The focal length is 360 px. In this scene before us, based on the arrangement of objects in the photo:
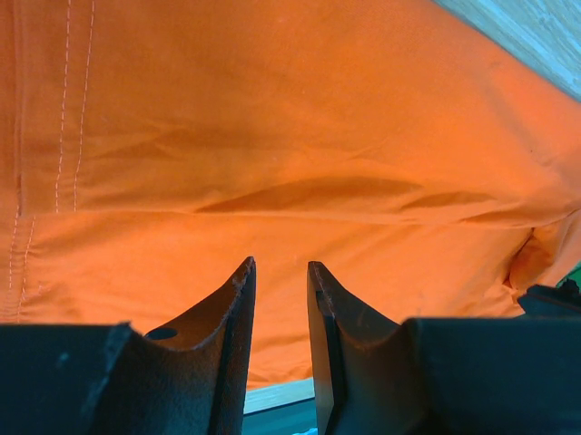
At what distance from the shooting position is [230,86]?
0.444 ft

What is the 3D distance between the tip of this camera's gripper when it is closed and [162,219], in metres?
0.062

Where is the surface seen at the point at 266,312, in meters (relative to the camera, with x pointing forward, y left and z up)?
(0.260, 0.018, -0.068)

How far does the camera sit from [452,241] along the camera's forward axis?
301 mm

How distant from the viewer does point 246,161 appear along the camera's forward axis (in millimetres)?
162

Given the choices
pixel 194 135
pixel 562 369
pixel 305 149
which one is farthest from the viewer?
pixel 305 149

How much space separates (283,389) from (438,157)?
298mm

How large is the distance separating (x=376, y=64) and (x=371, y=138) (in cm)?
3.8

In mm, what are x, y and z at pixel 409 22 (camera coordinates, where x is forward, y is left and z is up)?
(147, -49, 82)

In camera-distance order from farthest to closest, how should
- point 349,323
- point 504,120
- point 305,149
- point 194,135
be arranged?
point 504,120 > point 305,149 > point 194,135 > point 349,323

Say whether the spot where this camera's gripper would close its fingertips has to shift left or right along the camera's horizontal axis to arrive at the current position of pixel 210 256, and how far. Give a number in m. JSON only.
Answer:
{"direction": "left", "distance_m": 0.041}

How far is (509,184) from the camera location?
10.53 inches

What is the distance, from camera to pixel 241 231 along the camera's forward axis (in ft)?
0.629

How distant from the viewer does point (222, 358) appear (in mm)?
66

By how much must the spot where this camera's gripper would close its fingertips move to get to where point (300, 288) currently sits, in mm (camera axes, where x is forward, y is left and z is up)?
(107, -10, -31)

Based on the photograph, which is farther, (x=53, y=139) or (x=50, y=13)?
(x=53, y=139)

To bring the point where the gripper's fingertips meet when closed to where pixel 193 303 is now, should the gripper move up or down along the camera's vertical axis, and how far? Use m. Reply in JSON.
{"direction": "down", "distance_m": 0.033}

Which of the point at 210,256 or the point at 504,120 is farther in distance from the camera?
the point at 504,120

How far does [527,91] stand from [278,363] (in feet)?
0.942

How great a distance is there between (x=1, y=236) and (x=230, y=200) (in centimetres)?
9.3

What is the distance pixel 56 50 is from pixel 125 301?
0.428 feet

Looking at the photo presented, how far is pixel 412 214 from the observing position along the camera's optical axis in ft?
0.804

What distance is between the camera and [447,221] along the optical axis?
27.0 centimetres

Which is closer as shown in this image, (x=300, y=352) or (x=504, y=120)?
(x=504, y=120)

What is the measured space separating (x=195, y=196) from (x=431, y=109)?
5.05 inches

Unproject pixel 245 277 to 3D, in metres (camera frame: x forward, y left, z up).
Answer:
(0.116, 0.015, -0.019)

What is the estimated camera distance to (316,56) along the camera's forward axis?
141mm
